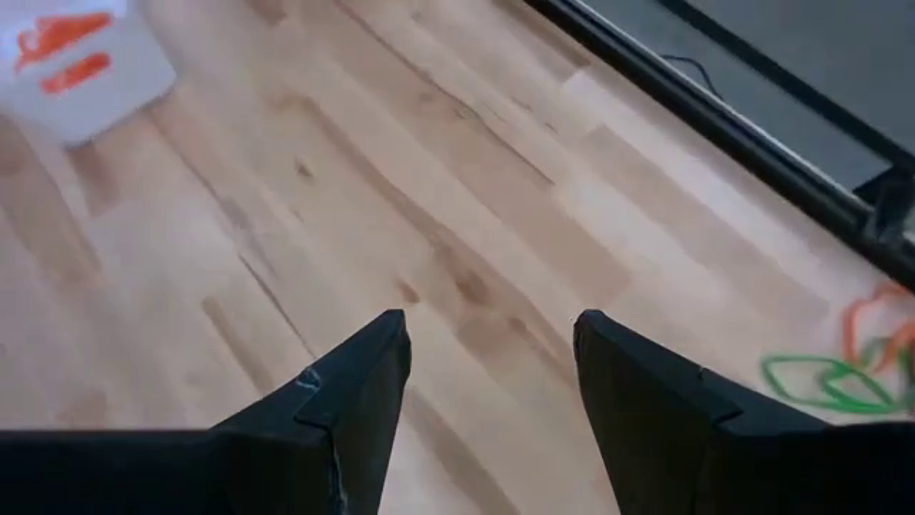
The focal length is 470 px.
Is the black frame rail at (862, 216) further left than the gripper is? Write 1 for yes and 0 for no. 0
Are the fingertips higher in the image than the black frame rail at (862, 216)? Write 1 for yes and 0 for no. 0
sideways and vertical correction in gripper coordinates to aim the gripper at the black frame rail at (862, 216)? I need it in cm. right: 29.7; down: 3.9
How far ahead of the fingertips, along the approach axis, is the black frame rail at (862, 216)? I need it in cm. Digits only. 24.1
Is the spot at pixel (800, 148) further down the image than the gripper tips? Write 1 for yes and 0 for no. 0
